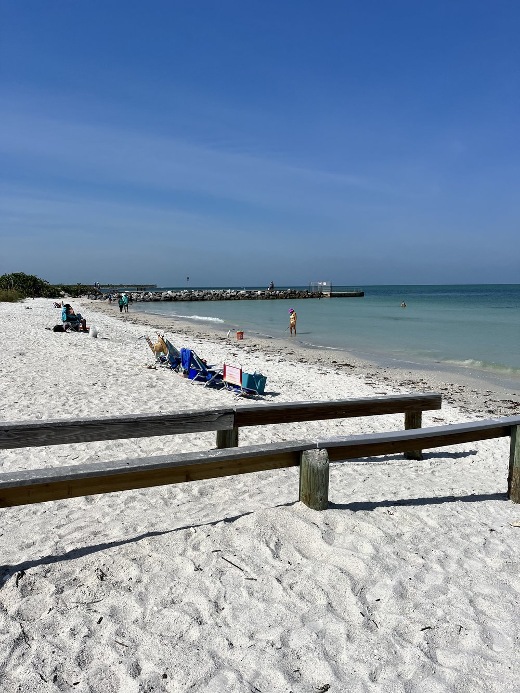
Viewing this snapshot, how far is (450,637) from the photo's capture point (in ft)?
6.98

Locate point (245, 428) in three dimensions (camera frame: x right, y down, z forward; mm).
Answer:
(-185, 1065, 5836)

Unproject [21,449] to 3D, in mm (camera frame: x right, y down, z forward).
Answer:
(-2471, 1070, 4656)

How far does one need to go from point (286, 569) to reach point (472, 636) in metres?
0.95

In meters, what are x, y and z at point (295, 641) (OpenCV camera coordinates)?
(0.16, 1.35, 2.05)

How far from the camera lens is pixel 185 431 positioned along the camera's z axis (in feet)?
12.0

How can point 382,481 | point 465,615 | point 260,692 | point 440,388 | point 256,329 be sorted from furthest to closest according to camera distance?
point 256,329
point 440,388
point 382,481
point 465,615
point 260,692

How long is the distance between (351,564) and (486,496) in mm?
2049

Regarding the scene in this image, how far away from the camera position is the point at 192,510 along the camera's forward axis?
3.42m

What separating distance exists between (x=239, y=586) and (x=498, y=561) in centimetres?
164

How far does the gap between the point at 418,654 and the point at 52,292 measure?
52639mm

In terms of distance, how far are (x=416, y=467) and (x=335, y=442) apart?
214cm

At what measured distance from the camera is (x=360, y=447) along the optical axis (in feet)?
10.8

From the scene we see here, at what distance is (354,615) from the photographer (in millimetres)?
2234

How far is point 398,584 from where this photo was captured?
2467 mm

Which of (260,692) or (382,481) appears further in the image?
(382,481)

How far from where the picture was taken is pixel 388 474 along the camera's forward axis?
176 inches

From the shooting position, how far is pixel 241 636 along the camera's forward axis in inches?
81.4

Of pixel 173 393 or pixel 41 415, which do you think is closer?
pixel 41 415

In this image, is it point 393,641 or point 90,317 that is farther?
point 90,317

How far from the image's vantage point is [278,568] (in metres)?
2.53

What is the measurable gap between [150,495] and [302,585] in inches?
69.2

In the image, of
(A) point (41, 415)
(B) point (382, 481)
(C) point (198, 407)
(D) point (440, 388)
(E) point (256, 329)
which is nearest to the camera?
(B) point (382, 481)
